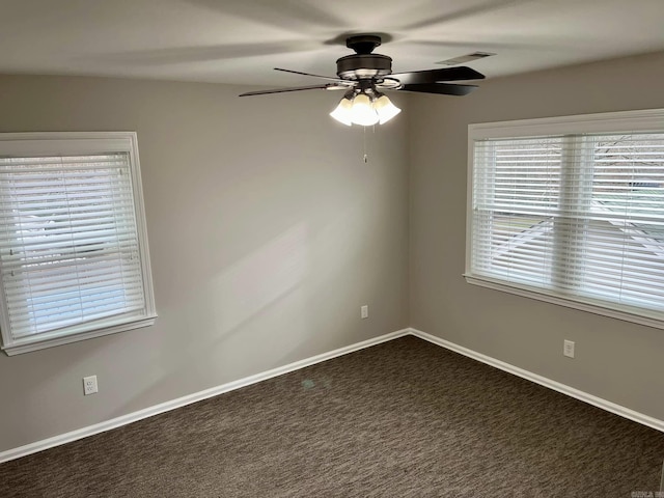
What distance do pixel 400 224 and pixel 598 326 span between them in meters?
1.92

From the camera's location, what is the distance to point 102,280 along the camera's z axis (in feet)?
11.0

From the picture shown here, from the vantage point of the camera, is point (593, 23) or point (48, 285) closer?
point (593, 23)

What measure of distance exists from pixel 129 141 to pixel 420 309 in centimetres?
300

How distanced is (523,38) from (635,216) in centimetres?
151

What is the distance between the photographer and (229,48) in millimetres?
2369

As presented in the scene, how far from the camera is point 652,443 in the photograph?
3059 mm

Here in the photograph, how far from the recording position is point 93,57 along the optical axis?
251 centimetres

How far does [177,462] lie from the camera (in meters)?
3.07

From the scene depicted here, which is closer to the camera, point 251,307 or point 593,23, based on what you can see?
point 593,23

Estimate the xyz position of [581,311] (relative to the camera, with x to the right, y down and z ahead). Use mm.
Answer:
(1761, 443, 3555)

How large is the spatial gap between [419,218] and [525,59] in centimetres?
195

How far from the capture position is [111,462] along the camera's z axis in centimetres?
310

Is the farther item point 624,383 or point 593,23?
point 624,383

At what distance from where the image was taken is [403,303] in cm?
495

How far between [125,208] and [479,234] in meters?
2.75

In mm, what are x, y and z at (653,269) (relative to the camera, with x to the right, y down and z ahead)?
(2002, 126, 3141)

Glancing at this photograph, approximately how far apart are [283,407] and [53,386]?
1531mm

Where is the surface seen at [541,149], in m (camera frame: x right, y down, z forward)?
(1.51, -0.72, 3.64)

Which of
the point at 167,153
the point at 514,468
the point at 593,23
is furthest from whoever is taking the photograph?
the point at 167,153

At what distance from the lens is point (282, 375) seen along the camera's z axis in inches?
165

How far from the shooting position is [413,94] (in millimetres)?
4559

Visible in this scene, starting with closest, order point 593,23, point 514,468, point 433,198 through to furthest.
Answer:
point 593,23 → point 514,468 → point 433,198
